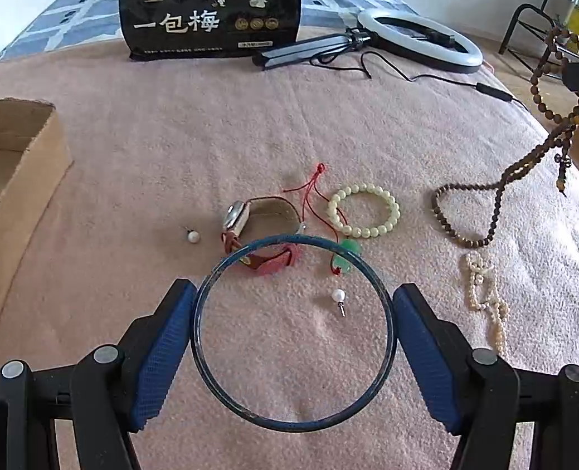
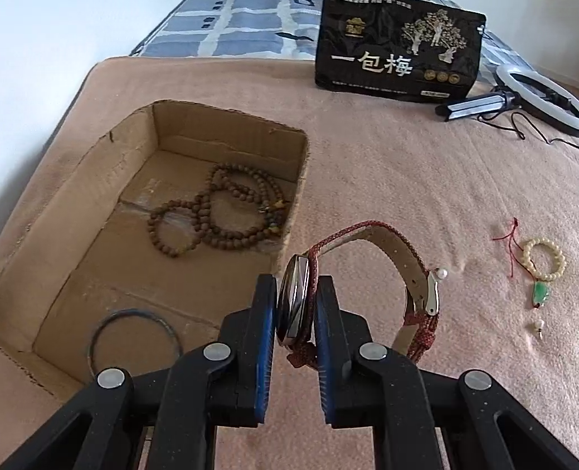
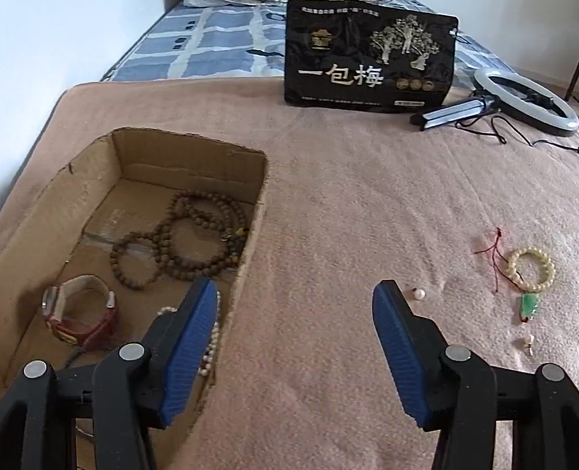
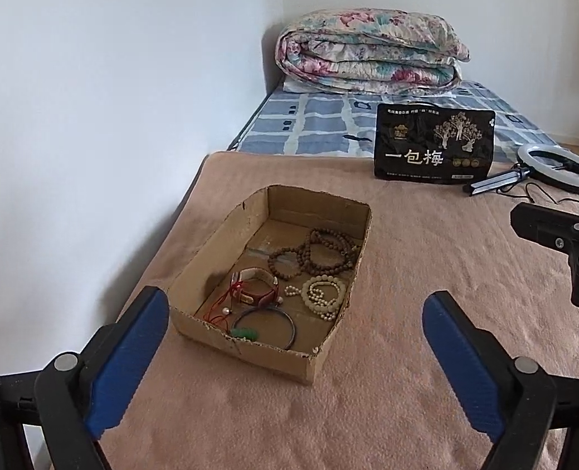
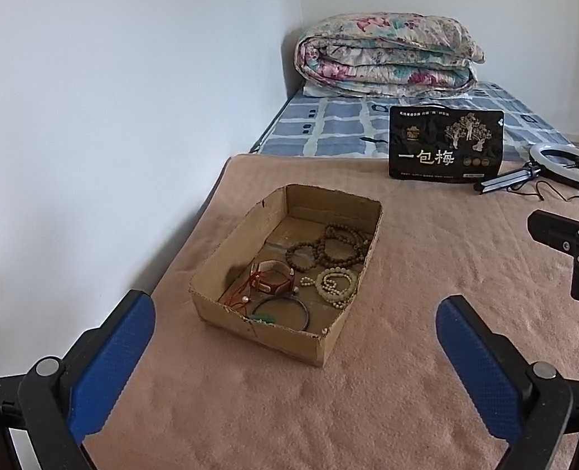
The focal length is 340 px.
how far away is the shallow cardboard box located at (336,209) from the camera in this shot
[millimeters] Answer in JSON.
{"answer_mm": 537}
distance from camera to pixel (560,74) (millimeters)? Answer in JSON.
{"answer_mm": 1336}
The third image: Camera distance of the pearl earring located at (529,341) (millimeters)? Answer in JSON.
{"answer_mm": 234}
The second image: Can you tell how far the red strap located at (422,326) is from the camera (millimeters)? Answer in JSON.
{"answer_mm": 114}
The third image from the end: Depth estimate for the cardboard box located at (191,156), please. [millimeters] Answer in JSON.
{"answer_mm": 298}
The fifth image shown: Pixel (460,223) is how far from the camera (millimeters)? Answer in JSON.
{"answer_mm": 532}
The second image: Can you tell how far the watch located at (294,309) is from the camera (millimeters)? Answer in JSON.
{"answer_mm": 108}
